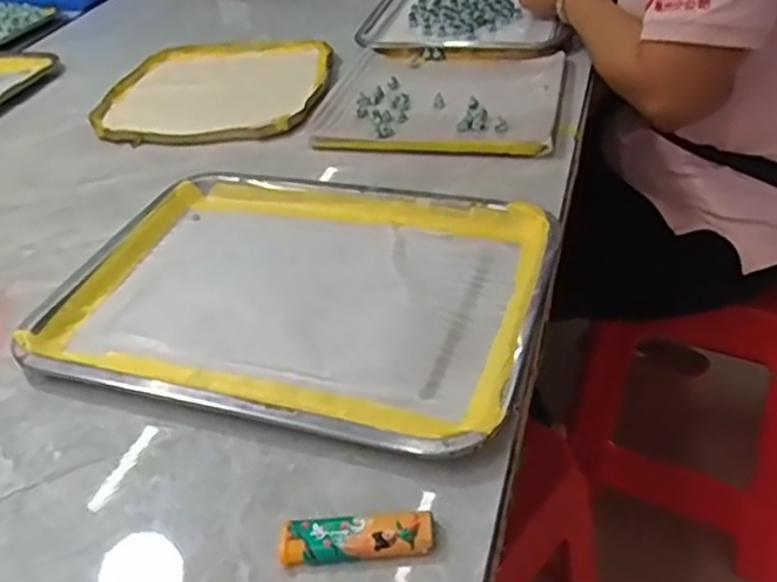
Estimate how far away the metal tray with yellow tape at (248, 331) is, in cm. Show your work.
Edges: (27, 317), (508, 414)
True size ≈ 36.3 cm
Apparent size = √((508 - 27)² + (414 - 317)²) = 491 px
Focal length ≈ 730 px
Distance = focal length × true size / apparent size = 730 × 36.3 / 491 = 54.0 cm
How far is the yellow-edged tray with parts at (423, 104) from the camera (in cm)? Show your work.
Edges: (318, 110), (560, 110)
True size ≈ 25.8 cm
Apparent size = 560 - 318 = 242 px
Distance = focal length × true size / apparent size = 730 × 25.8 / 242 = 77.8 cm
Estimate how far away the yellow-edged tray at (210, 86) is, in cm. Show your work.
Edges: (101, 101), (328, 86)
True size ≈ 26.7 cm
Apparent size = √((328 - 101)² + (101 - 86)²) = 227 px
Distance = focal length × true size / apparent size = 730 × 26.7 / 227 = 85.9 cm
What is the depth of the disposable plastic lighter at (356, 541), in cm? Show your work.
Edges: (278, 545), (434, 531)
True size ≈ 8.0 cm
Apparent size = √((434 - 278)² + (545 - 531)²) = 157 px
Distance = focal length × true size / apparent size = 730 × 8.0 / 157 = 37.2 cm
